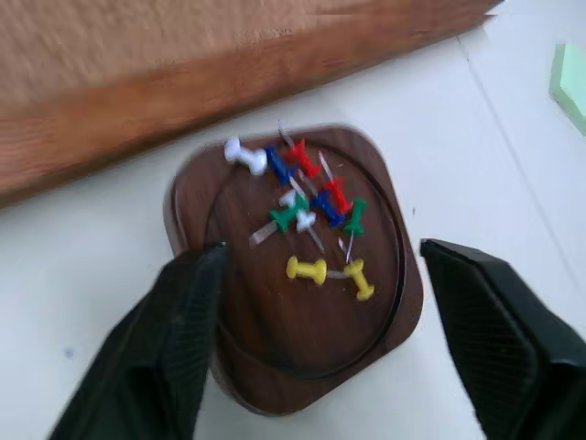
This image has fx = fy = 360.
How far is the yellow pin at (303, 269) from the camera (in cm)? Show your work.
Real size ≈ 1.5 cm
Endpoints: (286, 268), (326, 272)
Size in the image = √((326 - 286)² + (272 - 268)²) = 40 px
Distance = focal length × real size / size in the image = 360 × 1.5 / 40 = 13.5 cm
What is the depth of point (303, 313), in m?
0.124
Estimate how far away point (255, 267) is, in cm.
11.8
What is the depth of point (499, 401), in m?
0.067
